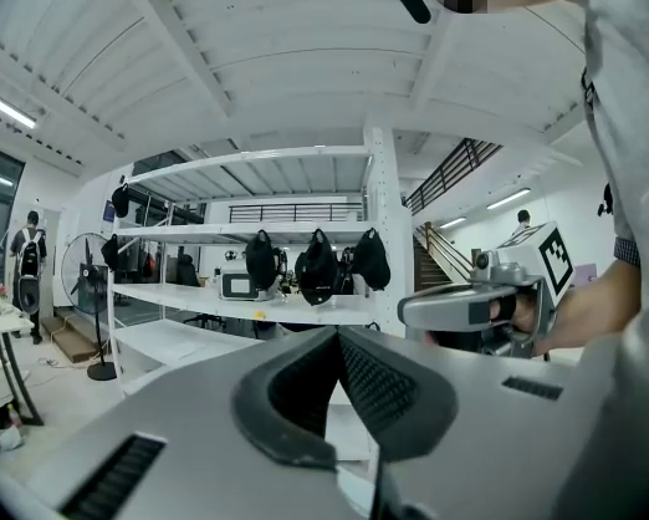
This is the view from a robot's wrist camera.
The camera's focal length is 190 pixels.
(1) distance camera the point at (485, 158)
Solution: around 2280 mm
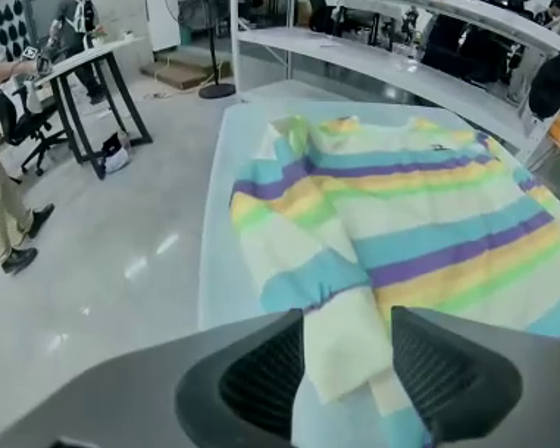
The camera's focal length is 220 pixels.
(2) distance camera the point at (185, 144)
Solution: around 1548 mm
